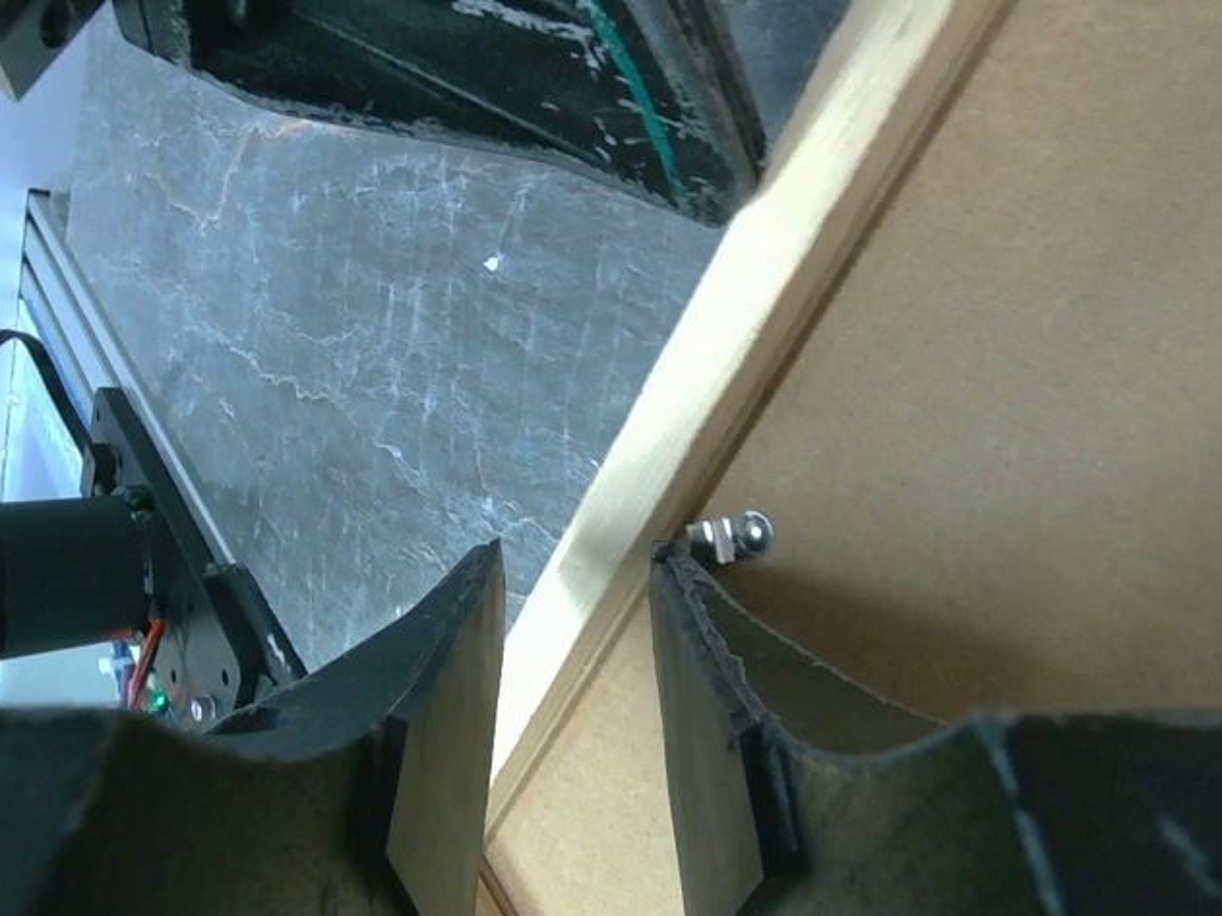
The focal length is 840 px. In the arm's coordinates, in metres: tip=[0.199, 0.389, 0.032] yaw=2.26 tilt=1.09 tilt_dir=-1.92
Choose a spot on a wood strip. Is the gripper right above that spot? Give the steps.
Wood strip: at (901, 49)
Where the gripper would land: (599, 558)
Offset right in the picture ≈ 0.058 m
Offset up in the picture ≈ 0.072 m
Picture right, in the arm's axes = (cos(yaw), sin(yaw)) = (cos(2.26), sin(2.26)) = (-0.636, 0.772)
Picture up, in the arm's axes = (-sin(yaw), cos(yaw)) = (-0.772, -0.636)
Move = offset right × picture right + offset up × picture up = 0.058 × (-0.636, 0.772) + 0.072 × (-0.772, -0.636) = (-0.092, -0.001) m
Goal = tip + move = (0.199, 0.389) + (-0.092, -0.001) = (0.107, 0.388) m
Distance to move = √((-0.092)² + (-0.001)²) = 0.092 m
Lined up (within 0.02 m)? 0.092 ≥ 0.02, so no
